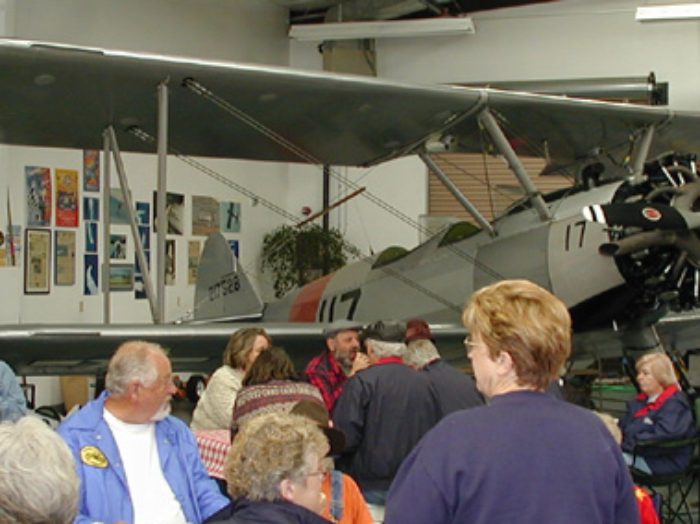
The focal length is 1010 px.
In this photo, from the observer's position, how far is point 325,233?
14.7 meters

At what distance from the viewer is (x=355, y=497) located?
10.9 feet

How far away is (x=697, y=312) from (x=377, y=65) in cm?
847

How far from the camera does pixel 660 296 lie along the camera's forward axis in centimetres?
632

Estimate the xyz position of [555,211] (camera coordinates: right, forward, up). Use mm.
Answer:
(1386, 6818, 342)

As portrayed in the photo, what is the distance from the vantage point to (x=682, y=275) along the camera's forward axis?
622 cm

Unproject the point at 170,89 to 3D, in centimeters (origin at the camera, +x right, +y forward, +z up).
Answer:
(-108, 622, 104)

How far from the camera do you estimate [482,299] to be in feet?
6.87

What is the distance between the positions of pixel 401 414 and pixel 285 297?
5662 mm

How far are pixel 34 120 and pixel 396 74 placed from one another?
986 centimetres

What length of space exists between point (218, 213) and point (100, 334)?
7919 millimetres

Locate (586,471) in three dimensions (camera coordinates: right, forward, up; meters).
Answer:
(0.46, 1.95, -0.41)

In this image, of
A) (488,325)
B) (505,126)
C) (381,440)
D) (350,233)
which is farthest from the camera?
(350,233)

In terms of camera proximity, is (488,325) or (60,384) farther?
(60,384)

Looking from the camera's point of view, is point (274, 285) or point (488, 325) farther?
point (274, 285)

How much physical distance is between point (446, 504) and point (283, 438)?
376mm

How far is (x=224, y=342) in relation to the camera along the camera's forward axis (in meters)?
6.91

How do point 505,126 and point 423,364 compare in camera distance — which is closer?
point 423,364

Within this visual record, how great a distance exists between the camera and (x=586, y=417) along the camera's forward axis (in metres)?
2.04

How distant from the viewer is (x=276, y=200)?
15.6 m

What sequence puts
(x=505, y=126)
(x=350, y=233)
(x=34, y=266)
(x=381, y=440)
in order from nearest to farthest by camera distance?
(x=381, y=440)
(x=505, y=126)
(x=34, y=266)
(x=350, y=233)

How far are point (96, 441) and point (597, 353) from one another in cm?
514

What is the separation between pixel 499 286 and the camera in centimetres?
211
